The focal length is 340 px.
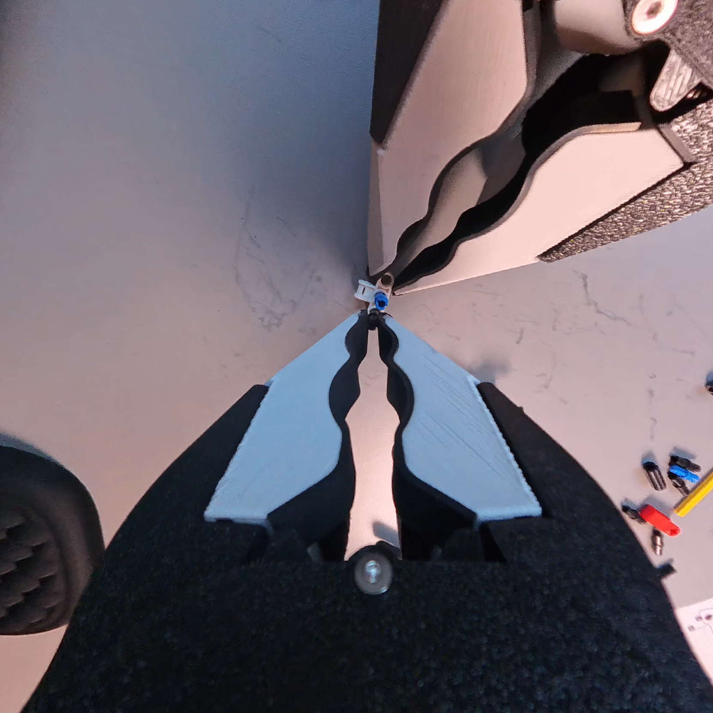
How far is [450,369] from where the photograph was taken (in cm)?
10.1

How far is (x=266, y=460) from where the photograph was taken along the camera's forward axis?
7.6 centimetres

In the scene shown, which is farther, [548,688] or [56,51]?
[56,51]

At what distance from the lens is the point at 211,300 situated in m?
0.168

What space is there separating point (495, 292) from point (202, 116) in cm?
14.6

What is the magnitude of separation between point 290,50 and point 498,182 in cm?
9.7

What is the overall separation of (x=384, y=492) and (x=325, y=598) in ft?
0.527

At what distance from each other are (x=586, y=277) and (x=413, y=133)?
117 millimetres

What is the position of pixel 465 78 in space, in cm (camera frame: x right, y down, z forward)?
(2.5, -6.3, 7.6)

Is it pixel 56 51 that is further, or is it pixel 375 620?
pixel 56 51

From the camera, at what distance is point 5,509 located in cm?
18.9

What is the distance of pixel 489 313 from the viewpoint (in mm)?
164

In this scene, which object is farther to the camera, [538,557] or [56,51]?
[56,51]

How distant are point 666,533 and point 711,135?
22.5 centimetres

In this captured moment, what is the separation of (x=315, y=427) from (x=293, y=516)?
0.022 meters

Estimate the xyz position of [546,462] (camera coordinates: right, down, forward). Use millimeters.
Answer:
(41, 23, 72)

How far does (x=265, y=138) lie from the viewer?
0.472ft

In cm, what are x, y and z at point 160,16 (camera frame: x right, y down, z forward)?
(-7.3, -12.7, 13.2)

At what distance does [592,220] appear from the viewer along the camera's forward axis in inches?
3.59

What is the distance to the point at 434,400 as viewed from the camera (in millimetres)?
89

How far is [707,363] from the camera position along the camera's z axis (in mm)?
167
